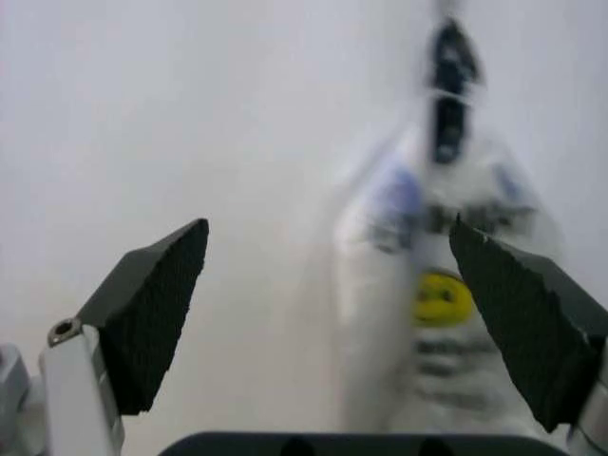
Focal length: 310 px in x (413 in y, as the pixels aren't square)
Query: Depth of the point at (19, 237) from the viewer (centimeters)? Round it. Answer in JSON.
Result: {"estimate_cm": 33}
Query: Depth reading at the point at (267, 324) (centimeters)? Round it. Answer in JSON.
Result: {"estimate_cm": 40}
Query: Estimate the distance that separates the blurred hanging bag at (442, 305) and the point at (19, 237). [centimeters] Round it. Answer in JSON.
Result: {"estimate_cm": 51}
